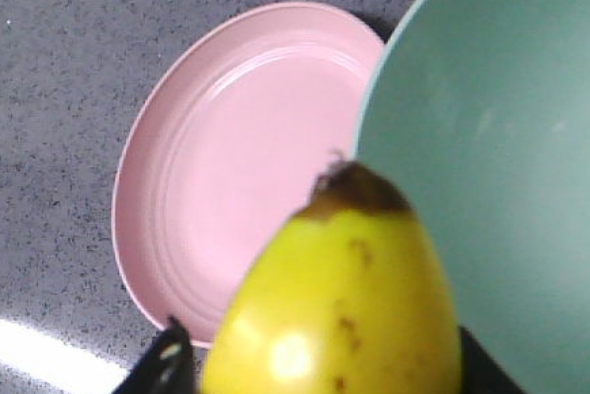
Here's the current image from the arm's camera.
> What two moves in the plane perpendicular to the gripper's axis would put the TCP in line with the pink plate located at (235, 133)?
3.9 centimetres left, 3.7 centimetres down
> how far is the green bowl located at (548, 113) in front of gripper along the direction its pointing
17.2 centimetres
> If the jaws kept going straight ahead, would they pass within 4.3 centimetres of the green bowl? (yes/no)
no
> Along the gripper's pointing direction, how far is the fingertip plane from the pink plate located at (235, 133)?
29.4 centimetres
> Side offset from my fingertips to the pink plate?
3.9 centimetres left
